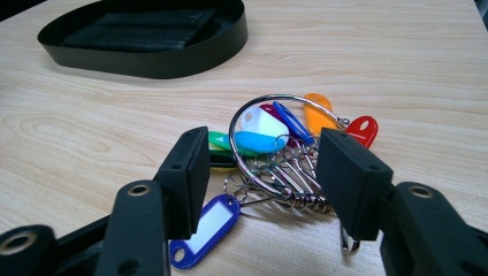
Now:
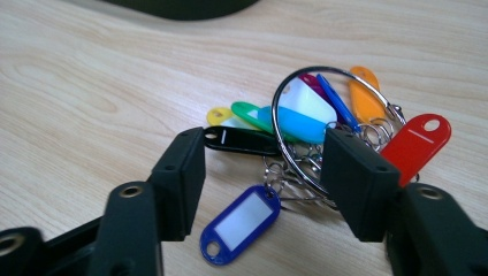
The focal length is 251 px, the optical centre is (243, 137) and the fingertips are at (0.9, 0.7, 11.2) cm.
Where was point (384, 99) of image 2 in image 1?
[335, 115]
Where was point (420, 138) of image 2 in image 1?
[356, 137]
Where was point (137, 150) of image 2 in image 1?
[122, 178]
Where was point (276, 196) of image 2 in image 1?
[236, 202]
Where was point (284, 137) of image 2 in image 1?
[246, 153]
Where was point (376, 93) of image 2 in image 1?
[327, 112]
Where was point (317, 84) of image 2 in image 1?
[274, 110]
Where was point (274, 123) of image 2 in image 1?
[231, 139]
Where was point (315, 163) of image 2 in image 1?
[272, 172]
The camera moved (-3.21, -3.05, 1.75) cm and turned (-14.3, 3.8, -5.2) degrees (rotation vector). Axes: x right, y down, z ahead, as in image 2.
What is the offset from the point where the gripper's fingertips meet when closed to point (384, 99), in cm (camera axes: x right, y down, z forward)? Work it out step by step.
In image 1: (335, 115)
Lens distortion: small
With the camera's turn undone = (335, 115) rotated by (14.3, -3.8, 5.2) degrees = (325, 59)
Disparity in x = 325 - 384 = -59 px
Pixels from centre = 325 - 243 = 82 px
Depth = (focal length * move right - pixels from centre * move ahead) / disparity = (251 * (-3.21) - 82 * 1.75) / (-59) = (-805.71 - 143.5) / (-59) = -949.21 / (-59) = 16.1 cm
Right of the camera = (x - centre x) * depth / focal length = (384 - 243) * 16.1 / 251 = 9.0 cm
Down from the camera = (y - centre y) * depth / focal length = (99 - 137) * 16.1 / 251 = -2.4 cm
Offset = (right, down, depth) - fingertips = (9.0, -2.4, 16.1) - (0.9, 0.7, 11.2) = (8.1, -3.1, 4.9) cm
Between the fingers? no
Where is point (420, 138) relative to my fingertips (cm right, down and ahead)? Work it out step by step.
In image 1: (356, 137)
Lens distortion: small
With the camera's turn undone = (356, 137) rotated by (14.3, -3.8, 5.2) degrees = (342, 84)
Disparity in x = 342 - 420 = -78 px
Pixels from centre = 342 - 243 = 99 px
Depth = (focal length * move right - pixels from centre * move ahead) / disparity = (251 * (-3.21) - 99 * 1.75) / (-78) = (-805.71 - 173.25) / (-78) = -978.96 / (-78) = 12.6 cm
Right of the camera = (x - centre x) * depth / focal length = (420 - 243) * 12.6 / 251 = 8.9 cm
Down from the camera = (y - centre y) * depth / focal length = (138 - 137) * 12.6 / 251 = 0.1 cm
Offset = (right, down, depth) - fingertips = (8.9, 0.1, 12.6) - (0.9, 0.7, 11.2) = (8.0, -0.6, 1.4) cm
Between the fingers? no
